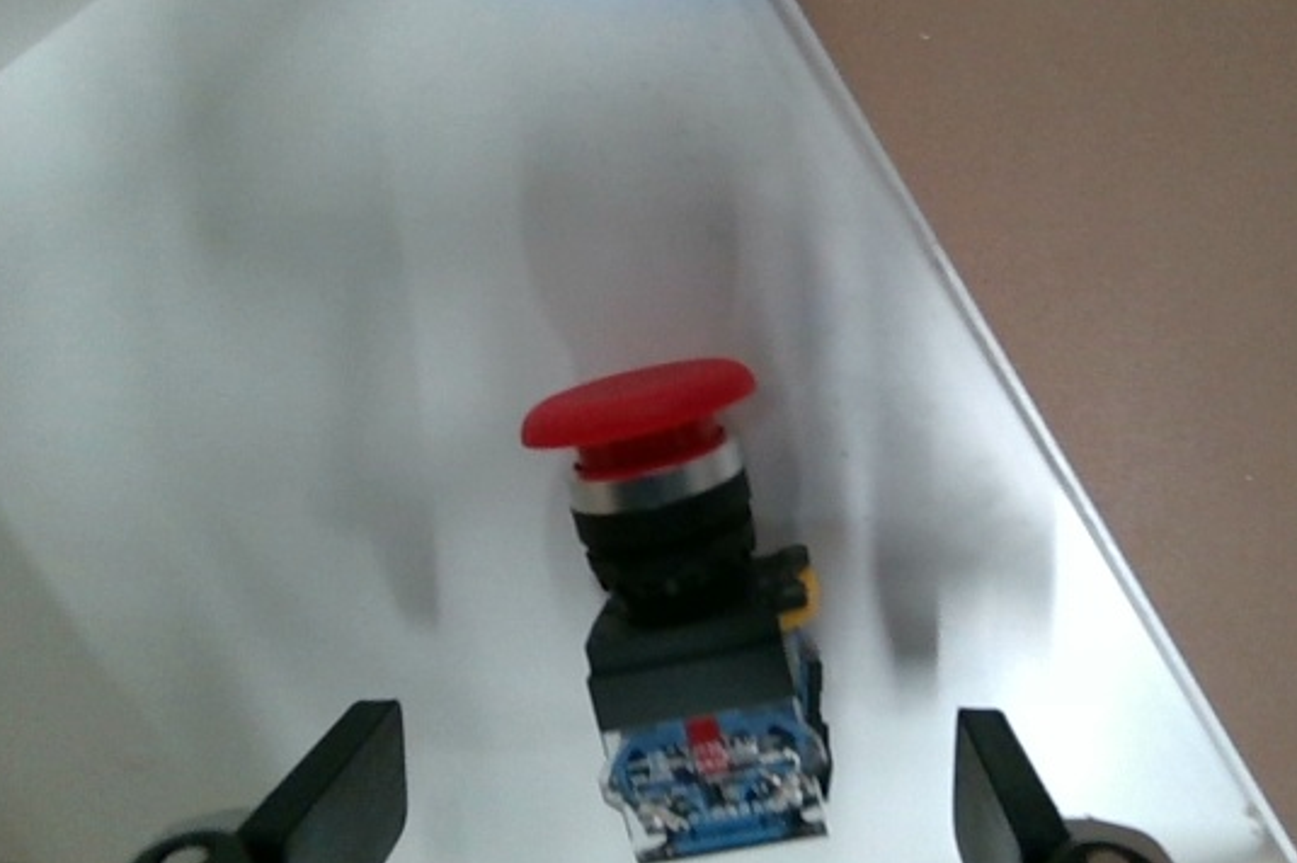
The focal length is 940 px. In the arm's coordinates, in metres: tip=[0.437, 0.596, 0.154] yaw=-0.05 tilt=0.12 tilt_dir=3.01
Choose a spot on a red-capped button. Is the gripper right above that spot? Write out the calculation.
Red-capped button: pixel (672, 590)
Where the gripper would land: (688, 730)
Offset right in the picture ~ 0.000 m
Offset up in the picture ~ 0.029 m
Picture right, in the arm's axes = (cos(yaw), sin(yaw)) = (cos(-0.05), sin(-0.05)) = (0.999, -0.050)
Picture up, in the arm's axes = (-sin(yaw), cos(yaw)) = (0.050, 0.999)
Move = offset right * picture right + offset up * picture up = 0.000 * (0.999, -0.050) + 0.029 * (0.050, 0.999) = (0.001, 0.029) m
Goal = tip + move = (0.437, 0.596) + (0.001, 0.029) = (0.438, 0.625) m
Distance to move = sqrt(0.001**2 + 0.029**2) = 0.029 m
Lined up (within 0.02 m)? 0.029 >= 0.02, so no
